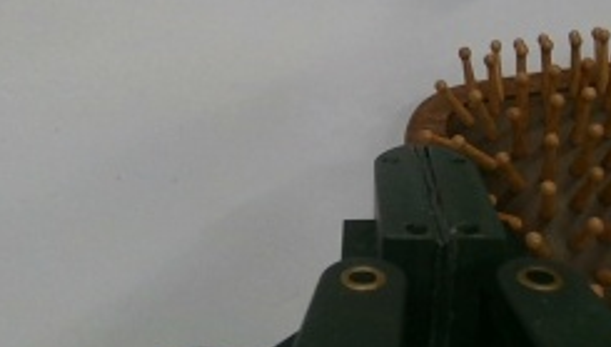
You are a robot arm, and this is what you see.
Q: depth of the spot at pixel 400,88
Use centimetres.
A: Roughly 17 cm.
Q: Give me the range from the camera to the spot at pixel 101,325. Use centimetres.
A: Roughly 14 cm.
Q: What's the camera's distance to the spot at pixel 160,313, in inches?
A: Roughly 5 in.
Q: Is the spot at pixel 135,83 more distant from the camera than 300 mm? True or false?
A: False.
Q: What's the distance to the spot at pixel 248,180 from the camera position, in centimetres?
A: Roughly 16 cm.
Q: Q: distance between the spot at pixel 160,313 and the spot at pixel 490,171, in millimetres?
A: Roughly 86 mm.
